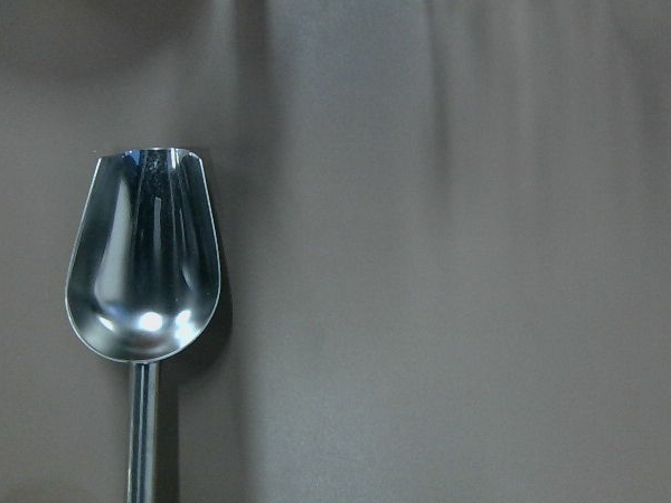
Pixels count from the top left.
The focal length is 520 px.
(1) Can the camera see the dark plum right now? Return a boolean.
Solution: False
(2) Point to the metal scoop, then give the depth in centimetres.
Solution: column 143, row 259, 33.0 centimeters
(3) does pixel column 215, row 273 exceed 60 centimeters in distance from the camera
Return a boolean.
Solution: False
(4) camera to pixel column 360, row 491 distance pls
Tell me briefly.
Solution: Approximately 35.6 centimeters.
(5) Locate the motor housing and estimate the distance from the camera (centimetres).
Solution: I can't see the motor housing here.
